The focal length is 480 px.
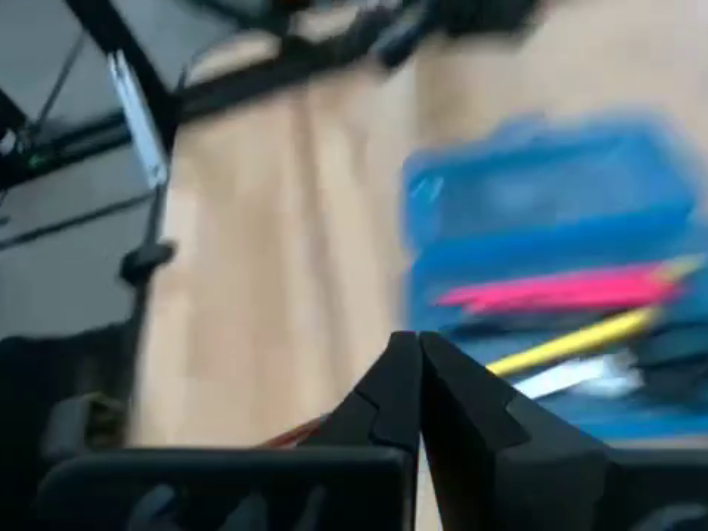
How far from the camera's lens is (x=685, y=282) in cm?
31.0

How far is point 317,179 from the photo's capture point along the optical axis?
50.4 centimetres

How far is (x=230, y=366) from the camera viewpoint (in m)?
0.39

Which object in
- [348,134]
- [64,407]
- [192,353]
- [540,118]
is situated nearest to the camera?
[64,407]

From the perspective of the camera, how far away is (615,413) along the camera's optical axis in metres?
0.28

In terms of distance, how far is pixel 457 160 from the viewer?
0.45 m

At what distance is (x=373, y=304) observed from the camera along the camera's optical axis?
38.9 centimetres

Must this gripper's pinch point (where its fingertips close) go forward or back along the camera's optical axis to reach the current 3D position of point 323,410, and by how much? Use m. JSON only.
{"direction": "forward", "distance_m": 0.236}

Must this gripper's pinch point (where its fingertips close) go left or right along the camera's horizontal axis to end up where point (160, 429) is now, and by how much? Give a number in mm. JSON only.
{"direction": "left", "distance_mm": 163}

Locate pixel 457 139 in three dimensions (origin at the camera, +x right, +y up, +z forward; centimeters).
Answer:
(10.5, 12.7, 48.2)

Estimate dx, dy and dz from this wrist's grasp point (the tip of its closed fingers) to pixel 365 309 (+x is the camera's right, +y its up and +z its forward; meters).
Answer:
(-0.005, -0.016, 0.280)

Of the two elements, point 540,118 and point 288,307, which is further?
point 540,118

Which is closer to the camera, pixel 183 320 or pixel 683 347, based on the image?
pixel 683 347

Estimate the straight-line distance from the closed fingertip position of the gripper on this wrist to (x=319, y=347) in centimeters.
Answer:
27.7

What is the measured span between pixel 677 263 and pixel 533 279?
95 mm

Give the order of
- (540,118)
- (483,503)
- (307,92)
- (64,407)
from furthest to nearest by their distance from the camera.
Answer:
(307,92), (540,118), (64,407), (483,503)

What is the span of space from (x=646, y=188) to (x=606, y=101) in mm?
134

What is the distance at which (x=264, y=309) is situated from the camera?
0.42 m

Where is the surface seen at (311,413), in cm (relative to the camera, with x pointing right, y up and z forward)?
(-3.0, -10.6, 34.6)

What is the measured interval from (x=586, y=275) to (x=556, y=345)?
62mm

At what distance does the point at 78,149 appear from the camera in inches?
25.73

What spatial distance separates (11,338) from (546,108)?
58.8cm

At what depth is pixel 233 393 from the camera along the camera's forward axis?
1.232ft

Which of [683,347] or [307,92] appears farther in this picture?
[307,92]

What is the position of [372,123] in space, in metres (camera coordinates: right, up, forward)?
(0.021, 0.159, 0.536)

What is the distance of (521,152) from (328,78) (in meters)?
0.29

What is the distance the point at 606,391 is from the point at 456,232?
16.5 cm
